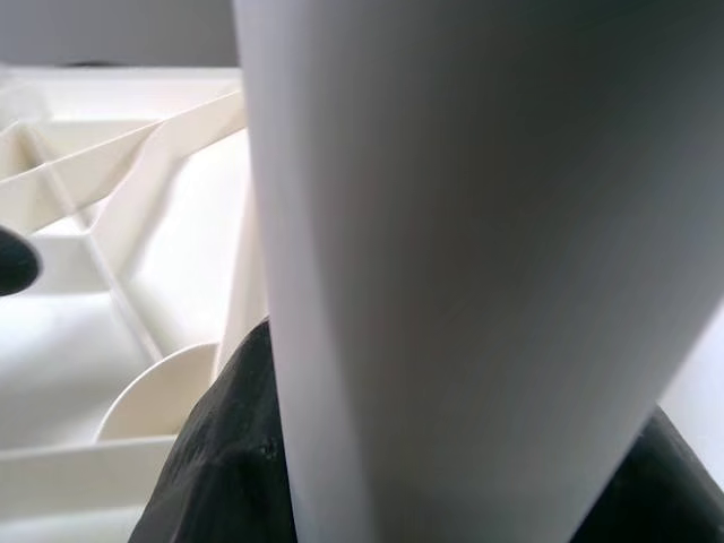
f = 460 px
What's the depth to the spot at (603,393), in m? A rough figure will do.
The depth is 0.05 m.
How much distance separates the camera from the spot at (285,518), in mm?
Maybe 60 mm.
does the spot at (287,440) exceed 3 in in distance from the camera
Nope.
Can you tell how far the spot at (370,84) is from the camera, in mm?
Approximately 44 mm.
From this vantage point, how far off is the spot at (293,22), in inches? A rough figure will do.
I'd say 2 in.
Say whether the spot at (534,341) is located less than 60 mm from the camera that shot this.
Yep.
